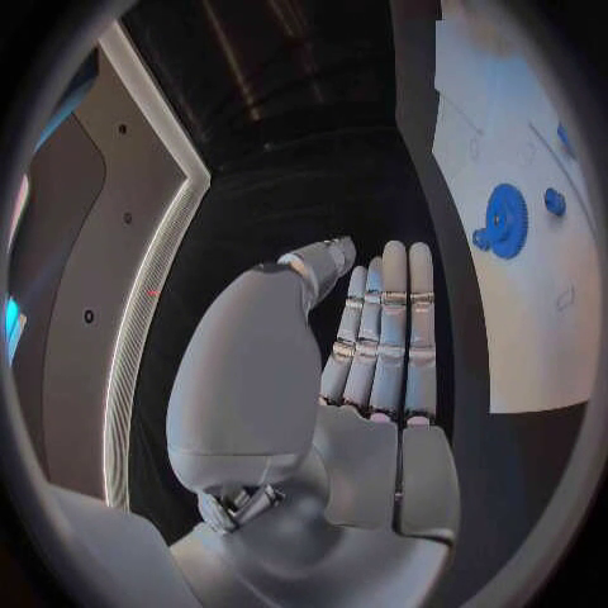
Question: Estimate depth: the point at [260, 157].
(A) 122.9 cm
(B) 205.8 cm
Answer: (A)

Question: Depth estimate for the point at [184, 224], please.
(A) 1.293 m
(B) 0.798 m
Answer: (A)

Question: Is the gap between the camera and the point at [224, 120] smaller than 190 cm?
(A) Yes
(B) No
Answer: (A)

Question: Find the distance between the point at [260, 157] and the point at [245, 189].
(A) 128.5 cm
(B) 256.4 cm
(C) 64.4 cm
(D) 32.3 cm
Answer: (D)

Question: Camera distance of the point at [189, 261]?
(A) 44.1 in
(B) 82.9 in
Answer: (A)

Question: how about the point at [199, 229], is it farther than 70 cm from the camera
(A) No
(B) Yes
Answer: (B)

